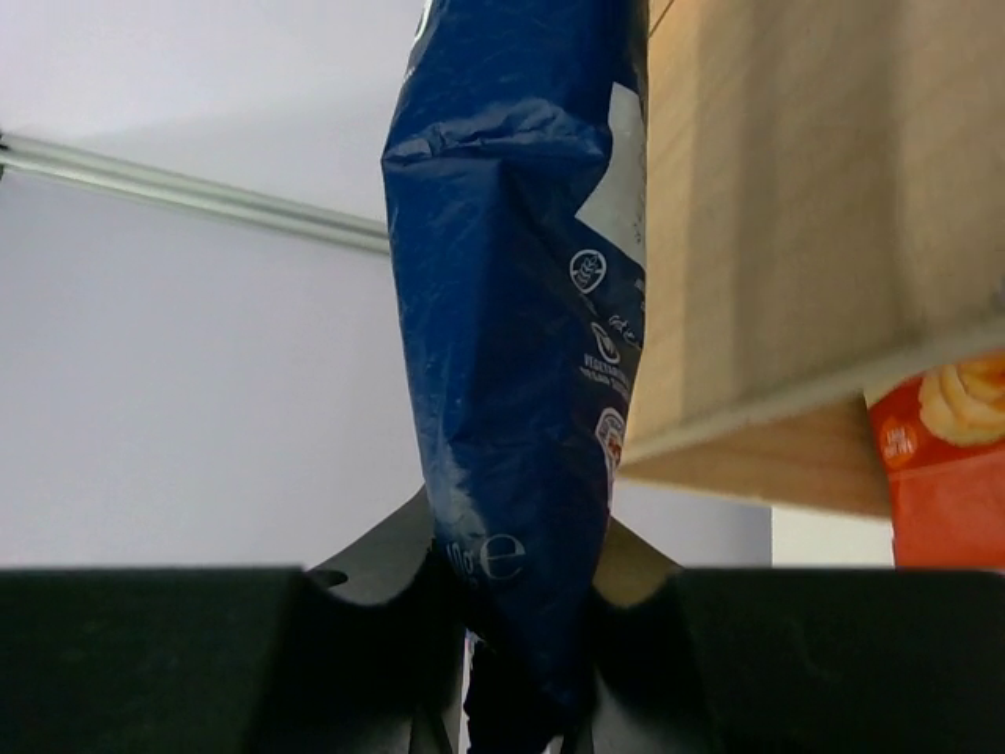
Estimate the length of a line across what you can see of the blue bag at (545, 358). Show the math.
True span ≈ 3.5 cm
Edges: (405, 357), (637, 360)
Span in pixels = sqrt((637 - 405)^2 + (360 - 357)^2) = 232 px
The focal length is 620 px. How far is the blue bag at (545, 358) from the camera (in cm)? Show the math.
Depth = focal length * true span / span in pixels = 620 * 3.5 / 232 = 9.4 cm
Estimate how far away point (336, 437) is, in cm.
69.0
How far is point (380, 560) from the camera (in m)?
0.082
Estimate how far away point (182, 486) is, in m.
0.636
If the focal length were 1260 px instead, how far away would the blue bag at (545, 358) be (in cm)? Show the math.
Depth = focal length * true span / span in pixels = 1260 * 3.5 / 232 = 19.0 cm
